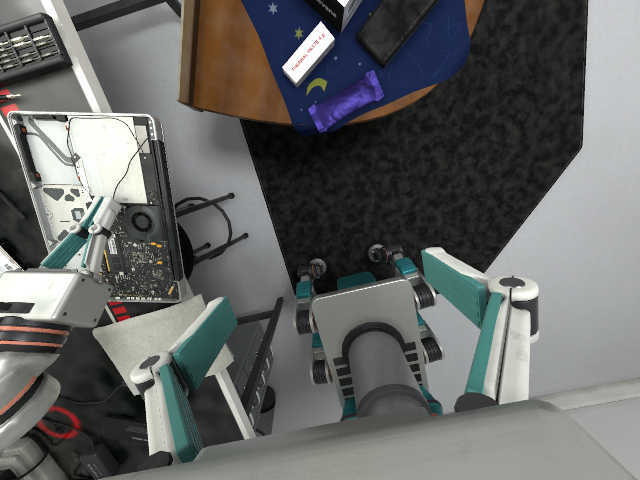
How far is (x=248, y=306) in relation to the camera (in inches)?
51.33

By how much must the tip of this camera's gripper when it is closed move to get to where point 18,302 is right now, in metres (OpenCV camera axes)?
(-0.352, 0.037, 0.094)

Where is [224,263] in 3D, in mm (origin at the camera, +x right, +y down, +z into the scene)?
(-519, 128, 1236)

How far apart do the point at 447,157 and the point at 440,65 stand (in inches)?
24.75

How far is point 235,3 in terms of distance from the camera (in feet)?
1.694

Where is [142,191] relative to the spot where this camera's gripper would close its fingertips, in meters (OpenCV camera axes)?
(-0.301, -0.117, 0.212)

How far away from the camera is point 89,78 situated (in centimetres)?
36.3

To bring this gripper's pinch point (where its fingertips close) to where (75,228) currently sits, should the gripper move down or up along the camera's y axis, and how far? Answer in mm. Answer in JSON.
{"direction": "up", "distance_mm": 53}

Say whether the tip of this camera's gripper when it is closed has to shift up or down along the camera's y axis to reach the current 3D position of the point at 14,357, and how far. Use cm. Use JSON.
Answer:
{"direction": "down", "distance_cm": 9.1}

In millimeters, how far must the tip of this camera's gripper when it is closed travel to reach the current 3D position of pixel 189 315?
405

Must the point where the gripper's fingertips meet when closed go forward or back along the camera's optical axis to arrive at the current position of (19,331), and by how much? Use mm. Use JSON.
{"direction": "forward", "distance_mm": 87}

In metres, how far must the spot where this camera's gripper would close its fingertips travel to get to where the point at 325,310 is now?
0.541

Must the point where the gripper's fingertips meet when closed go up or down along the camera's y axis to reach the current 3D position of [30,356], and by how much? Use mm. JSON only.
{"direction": "down", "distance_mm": 95}

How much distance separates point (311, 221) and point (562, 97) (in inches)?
49.70

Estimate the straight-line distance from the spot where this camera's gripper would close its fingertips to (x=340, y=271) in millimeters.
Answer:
1086

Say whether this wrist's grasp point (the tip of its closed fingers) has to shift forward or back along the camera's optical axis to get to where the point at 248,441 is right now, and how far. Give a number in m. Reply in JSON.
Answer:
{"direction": "back", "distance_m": 0.116}

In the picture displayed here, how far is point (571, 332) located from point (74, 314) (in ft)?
6.968

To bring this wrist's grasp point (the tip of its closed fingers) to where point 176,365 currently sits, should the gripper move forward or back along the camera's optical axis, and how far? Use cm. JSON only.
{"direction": "back", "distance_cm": 4.8}

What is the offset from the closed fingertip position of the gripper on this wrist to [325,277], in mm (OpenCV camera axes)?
(26, 171, 1082)

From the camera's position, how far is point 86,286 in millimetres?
295
